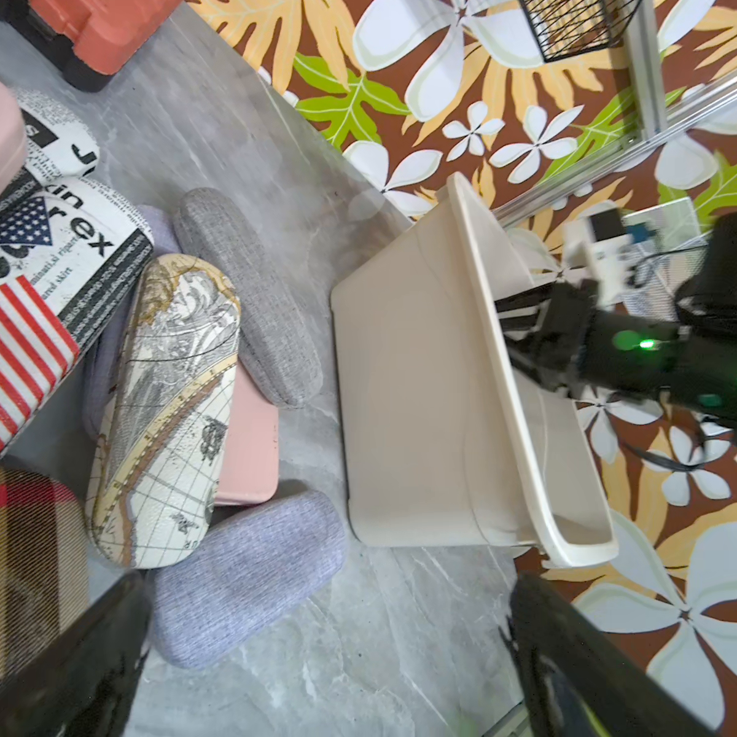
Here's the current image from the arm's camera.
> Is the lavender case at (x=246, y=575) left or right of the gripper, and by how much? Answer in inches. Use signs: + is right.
-1.9
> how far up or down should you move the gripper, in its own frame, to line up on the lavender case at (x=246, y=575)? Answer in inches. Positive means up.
-5.1
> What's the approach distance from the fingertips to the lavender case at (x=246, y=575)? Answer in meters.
0.105
